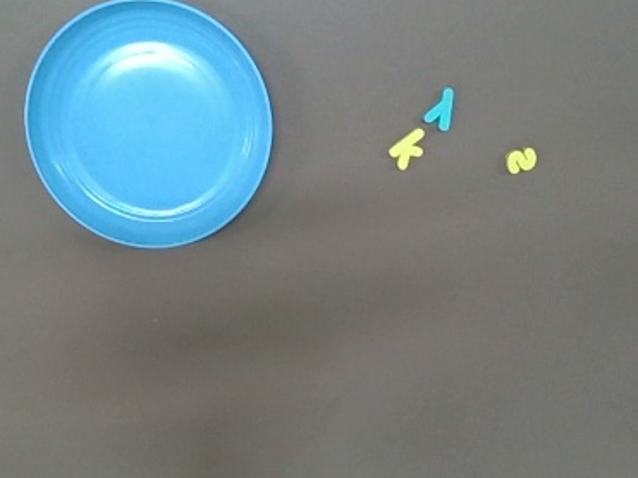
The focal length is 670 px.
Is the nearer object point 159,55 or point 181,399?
point 159,55

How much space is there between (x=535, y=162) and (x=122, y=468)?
0.48m

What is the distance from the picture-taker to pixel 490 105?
0.58 metres

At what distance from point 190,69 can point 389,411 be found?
1.203ft

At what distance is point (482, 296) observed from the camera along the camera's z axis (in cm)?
62.8

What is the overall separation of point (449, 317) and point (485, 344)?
0.05 metres

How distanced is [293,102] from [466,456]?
389mm

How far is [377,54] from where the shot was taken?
1.845 ft

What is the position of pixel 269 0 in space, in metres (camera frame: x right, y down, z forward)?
(-0.041, -0.188, 0.542)

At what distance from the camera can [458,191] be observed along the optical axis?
60.1 centimetres

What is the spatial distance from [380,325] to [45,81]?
35.8cm

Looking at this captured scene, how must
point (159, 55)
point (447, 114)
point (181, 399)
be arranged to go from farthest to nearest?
point (181, 399), point (447, 114), point (159, 55)

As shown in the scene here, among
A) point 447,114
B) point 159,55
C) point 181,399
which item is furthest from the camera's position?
point 181,399

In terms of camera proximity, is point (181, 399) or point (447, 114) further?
point (181, 399)

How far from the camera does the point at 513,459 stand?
0.68m

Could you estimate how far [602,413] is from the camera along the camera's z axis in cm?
67.5

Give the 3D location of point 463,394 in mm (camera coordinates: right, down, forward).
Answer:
(140, 152, 652)

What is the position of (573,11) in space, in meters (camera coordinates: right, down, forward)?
(0.204, -0.183, 0.572)

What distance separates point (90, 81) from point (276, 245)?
8.12 inches

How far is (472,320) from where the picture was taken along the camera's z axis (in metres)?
0.63

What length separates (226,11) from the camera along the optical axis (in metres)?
0.54

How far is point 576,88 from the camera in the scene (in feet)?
1.93

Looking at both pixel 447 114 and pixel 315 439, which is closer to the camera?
pixel 447 114
